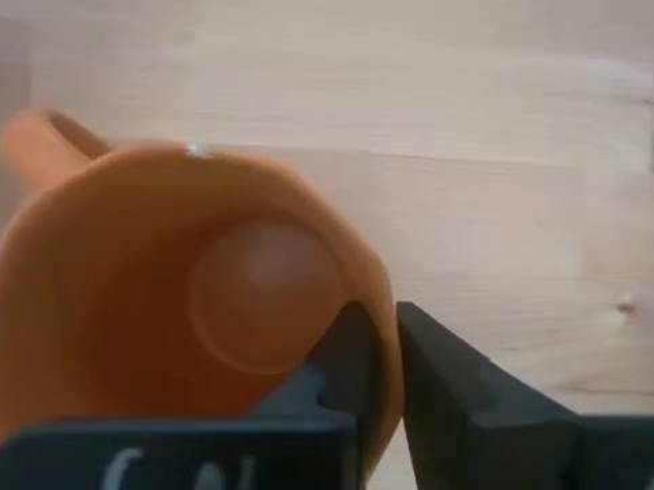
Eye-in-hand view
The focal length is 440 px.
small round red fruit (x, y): No small round red fruit in view.
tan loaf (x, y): No tan loaf visible.
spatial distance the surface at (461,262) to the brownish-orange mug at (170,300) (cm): 11
